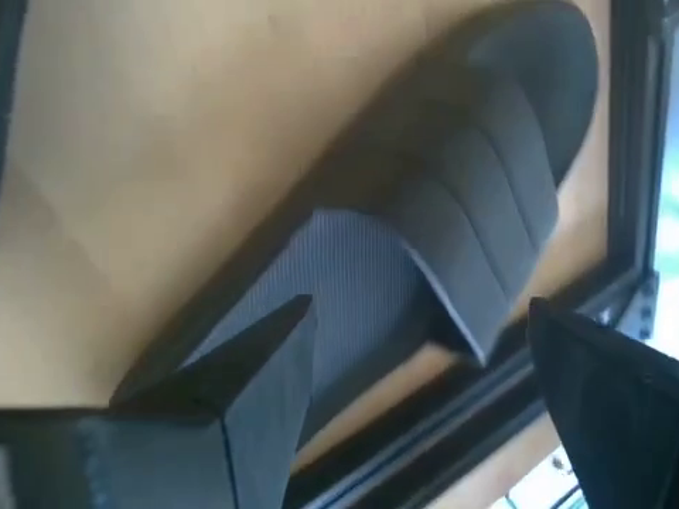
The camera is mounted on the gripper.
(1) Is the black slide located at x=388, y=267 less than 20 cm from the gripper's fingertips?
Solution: Yes.
